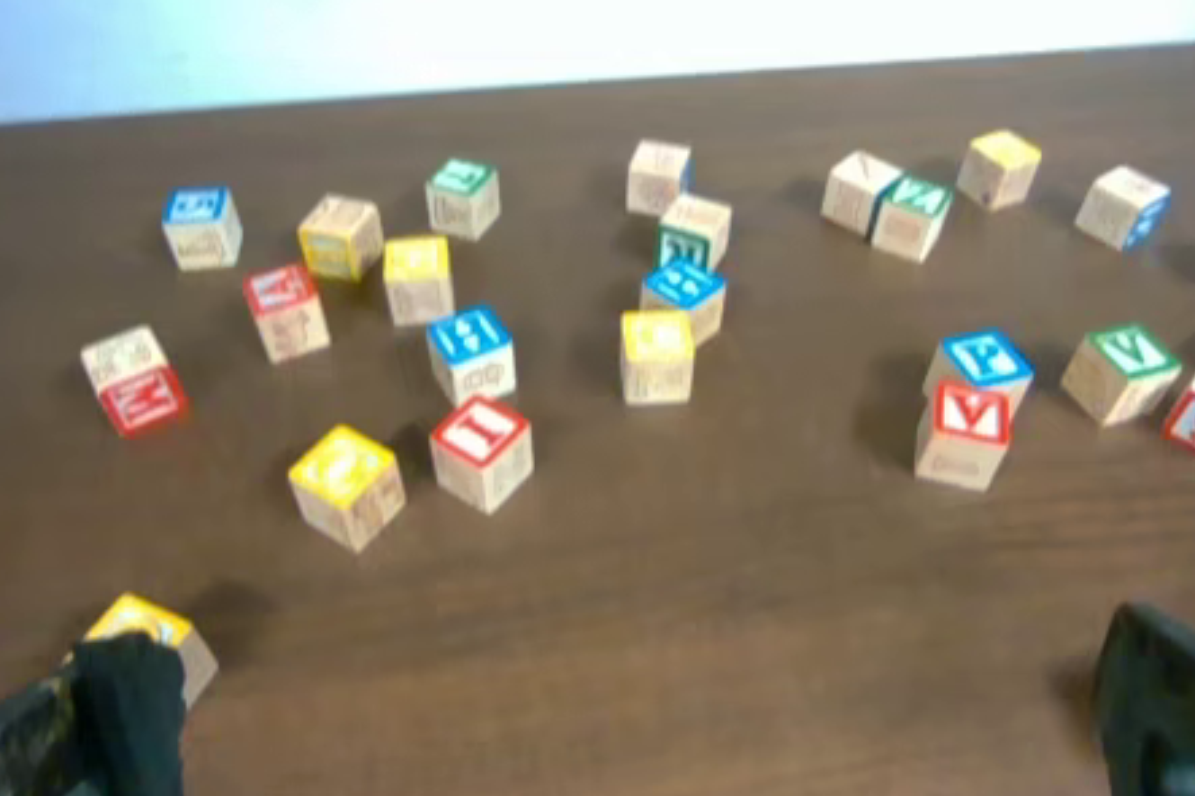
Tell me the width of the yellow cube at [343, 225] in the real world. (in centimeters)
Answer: 4.1 cm wide.
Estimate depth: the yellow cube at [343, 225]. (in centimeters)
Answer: Looks like 44.3 cm.
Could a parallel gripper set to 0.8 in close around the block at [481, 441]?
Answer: No
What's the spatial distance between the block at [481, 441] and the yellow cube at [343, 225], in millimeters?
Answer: The distance is about 162 mm.
